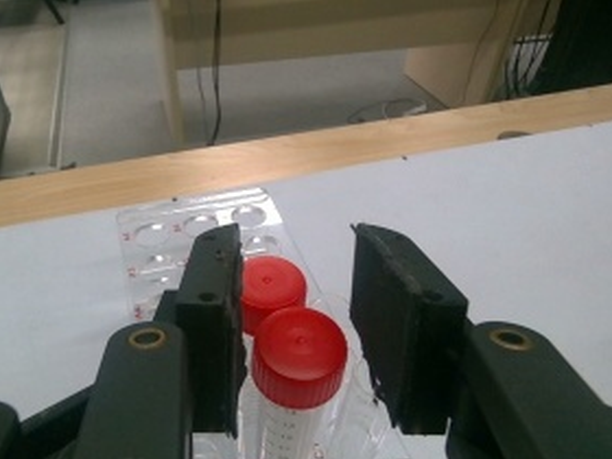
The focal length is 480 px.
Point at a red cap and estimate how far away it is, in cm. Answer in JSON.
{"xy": [298, 350], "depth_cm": 9.4}
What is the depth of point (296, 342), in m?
0.096
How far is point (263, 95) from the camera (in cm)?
202.9
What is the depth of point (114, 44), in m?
2.601
